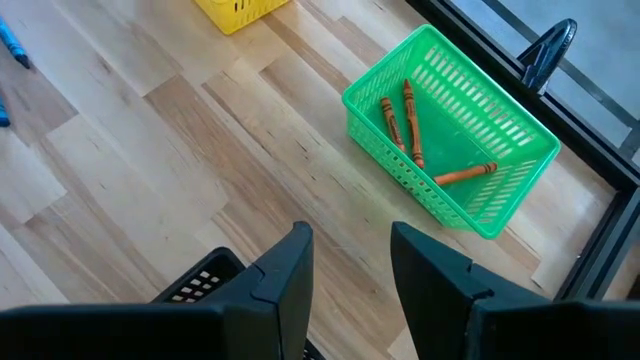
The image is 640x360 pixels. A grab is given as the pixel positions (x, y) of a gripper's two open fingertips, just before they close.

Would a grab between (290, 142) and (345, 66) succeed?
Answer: No

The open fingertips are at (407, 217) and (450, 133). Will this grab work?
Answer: Yes

